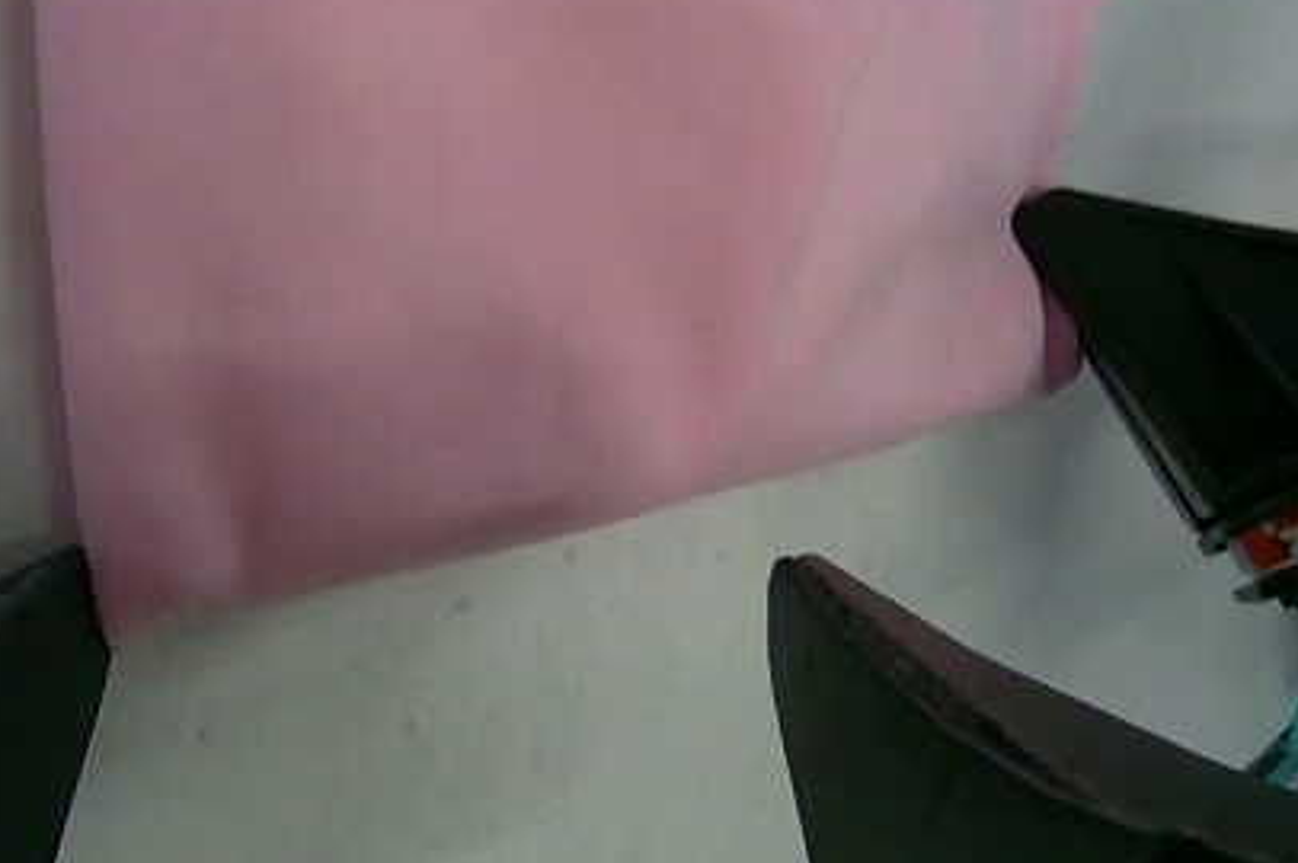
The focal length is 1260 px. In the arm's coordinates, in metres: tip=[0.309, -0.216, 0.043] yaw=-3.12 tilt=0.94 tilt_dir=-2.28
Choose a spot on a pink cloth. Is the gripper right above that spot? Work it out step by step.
Pink cloth: at (567, 39)
Where the gripper would land: (330, 530)
Gap right in the picture ≈ 0.039 m
Gap up in the picture ≈ 0.064 m
Picture right, in the arm's axes = (cos(yaw), sin(yaw)) = (cos(-3.12), sin(-3.12)) = (-1.000, -0.022)
Picture up, in the arm's axes = (-sin(yaw), cos(yaw)) = (0.022, -1.000)
Move = gap right × picture right + gap up × picture up = 0.039 × (-1.000, -0.022) + 0.064 × (0.022, -1.000) = (-0.038, -0.065) m
Goal = tip + move = (0.309, -0.216) + (-0.038, -0.065) = (0.271, -0.281) m
Length of the move = √((-0.038)² + (-0.065)²) = 0.075 m
Lined up (within 0.02 m)? 0.075 ≥ 0.02, so no
